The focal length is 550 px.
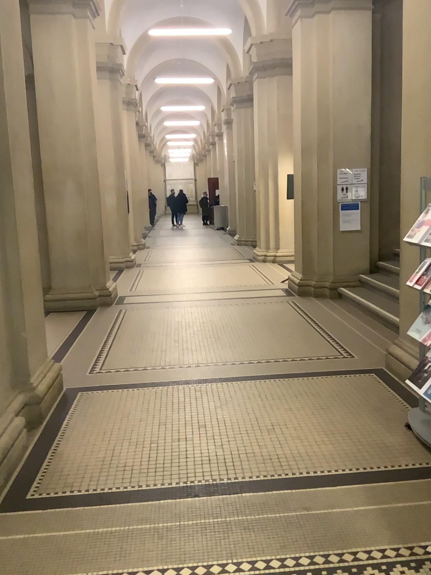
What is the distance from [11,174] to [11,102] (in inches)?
18.9

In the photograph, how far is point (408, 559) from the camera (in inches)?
91.1

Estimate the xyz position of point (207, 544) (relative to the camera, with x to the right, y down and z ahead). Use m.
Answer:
(-0.03, 1.13, 2.46)

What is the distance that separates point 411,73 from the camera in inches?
162

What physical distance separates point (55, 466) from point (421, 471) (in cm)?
204

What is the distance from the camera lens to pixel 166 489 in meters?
2.91

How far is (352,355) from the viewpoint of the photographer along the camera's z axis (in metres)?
4.93

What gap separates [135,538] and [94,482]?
22.8 inches

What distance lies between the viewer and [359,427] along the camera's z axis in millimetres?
3551

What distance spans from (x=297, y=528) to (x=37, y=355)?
7.61 feet

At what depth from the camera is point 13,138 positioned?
12.0ft

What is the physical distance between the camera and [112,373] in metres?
4.79

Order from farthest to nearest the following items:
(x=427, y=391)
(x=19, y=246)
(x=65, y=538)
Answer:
(x=19, y=246), (x=427, y=391), (x=65, y=538)

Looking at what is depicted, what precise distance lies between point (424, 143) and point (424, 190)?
0.38 meters

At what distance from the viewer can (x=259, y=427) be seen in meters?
3.63

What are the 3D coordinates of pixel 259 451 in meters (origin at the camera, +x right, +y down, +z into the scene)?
(0.26, 0.97, 3.30)

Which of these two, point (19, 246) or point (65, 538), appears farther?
point (19, 246)

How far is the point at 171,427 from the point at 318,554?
4.97ft

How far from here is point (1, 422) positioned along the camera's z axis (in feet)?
10.1

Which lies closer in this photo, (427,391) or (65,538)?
(65,538)

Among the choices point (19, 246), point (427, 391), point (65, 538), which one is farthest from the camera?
point (19, 246)

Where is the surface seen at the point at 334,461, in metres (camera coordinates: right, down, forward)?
(0.68, 0.99, 3.14)
